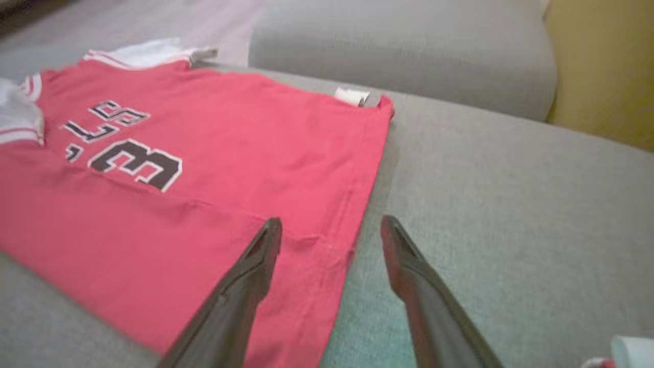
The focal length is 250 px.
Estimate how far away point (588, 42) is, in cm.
36.1
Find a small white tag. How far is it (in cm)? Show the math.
Location: (353, 96)
Endpoints: (334, 94), (366, 99)
Apparent size = sqrt((366 - 334)^2 + (99 - 94)^2) = 32 px
Physical size: about 3.2 cm
Distance = focal length * physical size / apparent size = 250 * 3.2 / 32 = 25.0 cm
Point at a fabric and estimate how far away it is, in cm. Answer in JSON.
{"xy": [460, 51], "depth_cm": 38.2}
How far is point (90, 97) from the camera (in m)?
0.241
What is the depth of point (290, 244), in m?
0.144
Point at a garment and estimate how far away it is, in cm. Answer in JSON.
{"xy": [237, 150], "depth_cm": 19.6}
